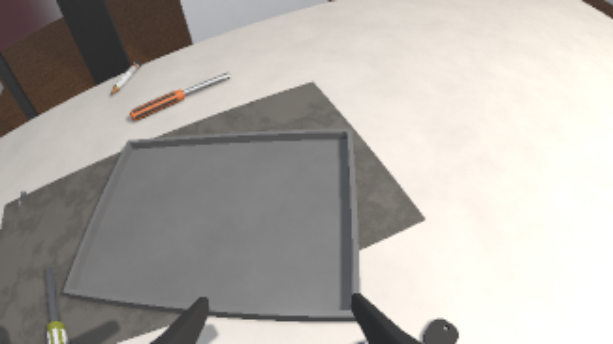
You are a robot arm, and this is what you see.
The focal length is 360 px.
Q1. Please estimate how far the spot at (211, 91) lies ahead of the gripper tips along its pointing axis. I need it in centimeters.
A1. Approx. 30.7 centimeters.

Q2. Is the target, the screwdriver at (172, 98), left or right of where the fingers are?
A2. Left.

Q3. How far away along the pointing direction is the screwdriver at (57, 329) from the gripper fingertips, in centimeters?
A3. Approx. 9.4 centimeters.

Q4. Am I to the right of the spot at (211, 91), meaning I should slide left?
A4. Yes.

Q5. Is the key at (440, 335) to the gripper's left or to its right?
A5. Right.

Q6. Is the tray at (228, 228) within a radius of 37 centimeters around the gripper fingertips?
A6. Yes.

